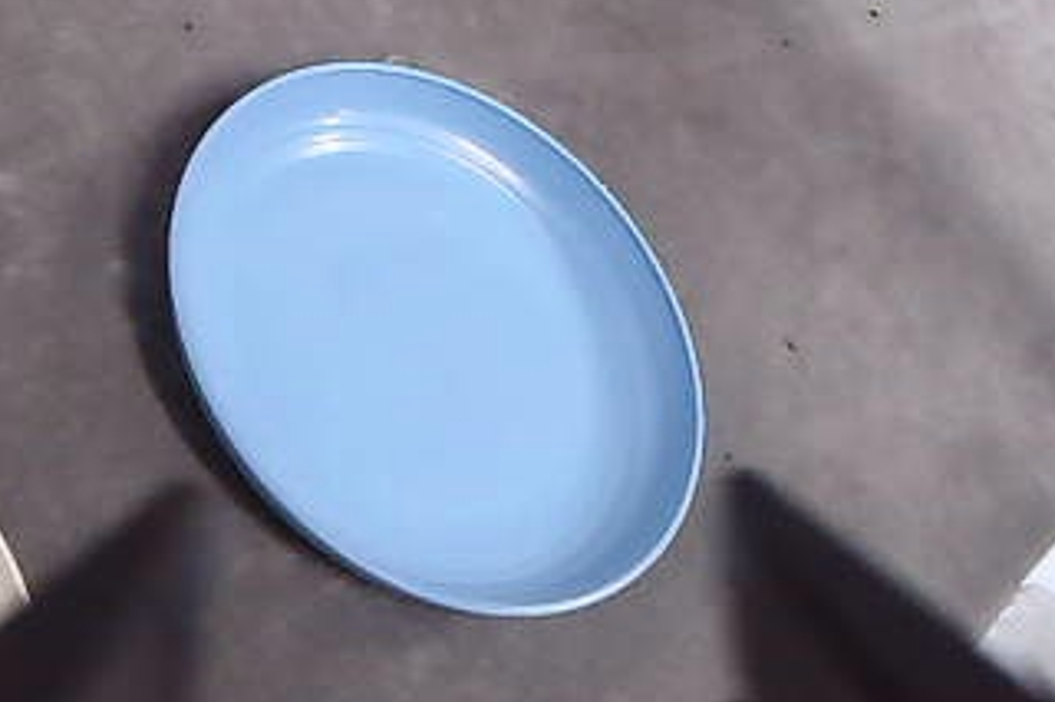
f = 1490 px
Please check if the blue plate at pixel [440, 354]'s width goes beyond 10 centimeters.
yep
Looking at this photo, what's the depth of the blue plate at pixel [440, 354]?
Looking through the camera, the blue plate at pixel [440, 354] is about 50 centimeters away.
